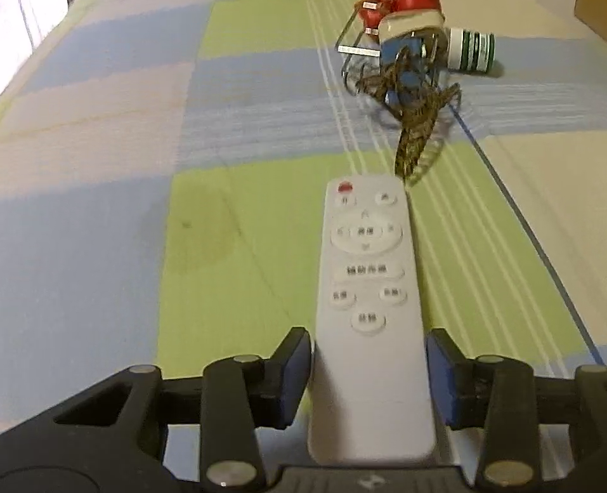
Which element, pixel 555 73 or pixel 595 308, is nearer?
pixel 595 308

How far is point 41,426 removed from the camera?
6.9 cm

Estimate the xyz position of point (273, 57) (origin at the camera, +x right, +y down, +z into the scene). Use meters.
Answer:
(-0.026, -0.147, 0.352)

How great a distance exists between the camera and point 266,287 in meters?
0.205

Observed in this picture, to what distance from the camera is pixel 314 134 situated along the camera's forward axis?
0.278m

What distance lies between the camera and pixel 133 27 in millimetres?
431

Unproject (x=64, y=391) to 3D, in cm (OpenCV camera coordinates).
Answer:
(-10.2, 6.1, 17.5)

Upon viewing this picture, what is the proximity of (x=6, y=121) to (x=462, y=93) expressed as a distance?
36.3cm

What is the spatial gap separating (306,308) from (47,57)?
16.11 inches

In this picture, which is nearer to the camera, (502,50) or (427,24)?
(427,24)

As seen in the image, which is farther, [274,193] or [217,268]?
[274,193]

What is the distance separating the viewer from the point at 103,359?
0.609 feet

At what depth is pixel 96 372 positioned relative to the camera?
0.595ft

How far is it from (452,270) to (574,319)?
0.059 meters

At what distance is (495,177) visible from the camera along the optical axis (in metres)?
0.240

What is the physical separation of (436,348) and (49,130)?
31.7 cm

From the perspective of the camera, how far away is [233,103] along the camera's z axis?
308 millimetres
